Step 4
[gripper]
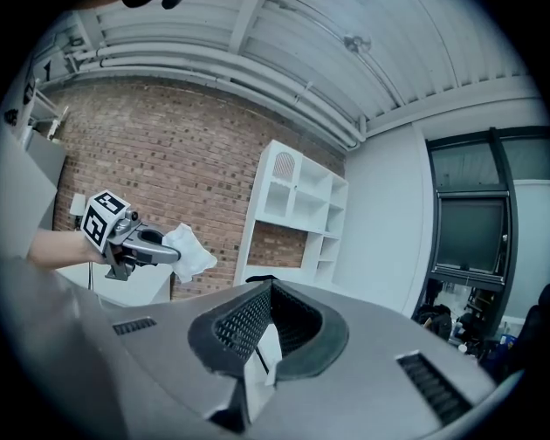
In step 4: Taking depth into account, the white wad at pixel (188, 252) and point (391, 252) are 1610 mm apart.
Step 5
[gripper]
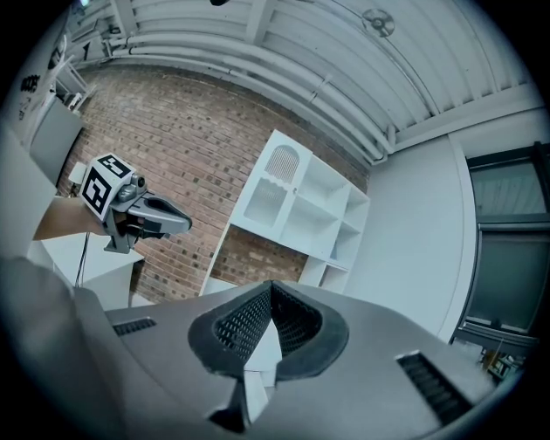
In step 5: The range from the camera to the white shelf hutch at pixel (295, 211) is 1068 mm.
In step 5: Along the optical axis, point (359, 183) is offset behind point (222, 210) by 460 mm.
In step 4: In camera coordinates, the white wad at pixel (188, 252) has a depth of 225 mm.
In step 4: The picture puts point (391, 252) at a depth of 1068 mm.
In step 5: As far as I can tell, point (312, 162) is 916 mm from the camera.
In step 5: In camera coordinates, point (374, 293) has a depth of 896 mm.
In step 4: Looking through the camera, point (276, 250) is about 1380 mm away.
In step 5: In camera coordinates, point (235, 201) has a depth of 994 mm.
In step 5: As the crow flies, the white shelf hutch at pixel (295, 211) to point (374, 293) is 1002 mm.
